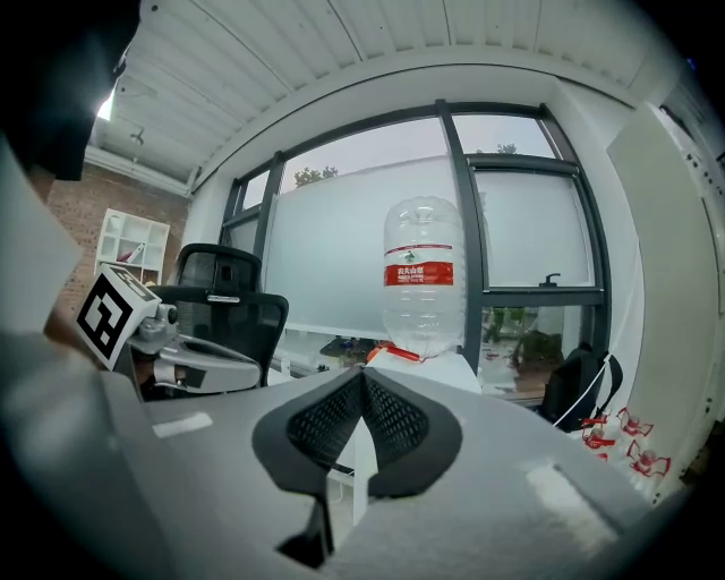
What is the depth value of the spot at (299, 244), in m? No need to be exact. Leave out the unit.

1.29

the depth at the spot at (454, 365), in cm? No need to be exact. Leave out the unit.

42

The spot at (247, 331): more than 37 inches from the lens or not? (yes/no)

no

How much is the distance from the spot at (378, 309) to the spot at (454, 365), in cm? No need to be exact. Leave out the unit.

62

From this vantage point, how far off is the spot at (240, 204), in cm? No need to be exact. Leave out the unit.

180

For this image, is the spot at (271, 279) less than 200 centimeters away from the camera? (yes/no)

yes

